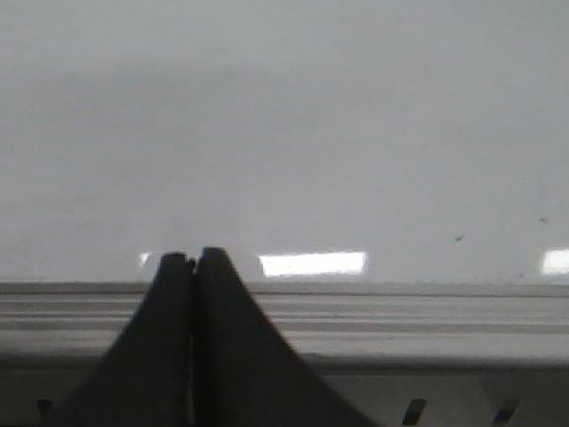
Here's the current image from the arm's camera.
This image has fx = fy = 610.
Before grasping the frame strip near (x=447, y=314), does the gripper need to go left? (Y/N) N
Going 0.02 metres along the direction the fingers point: short of the frame strip near (x=447, y=314) still? (Y/N) Y
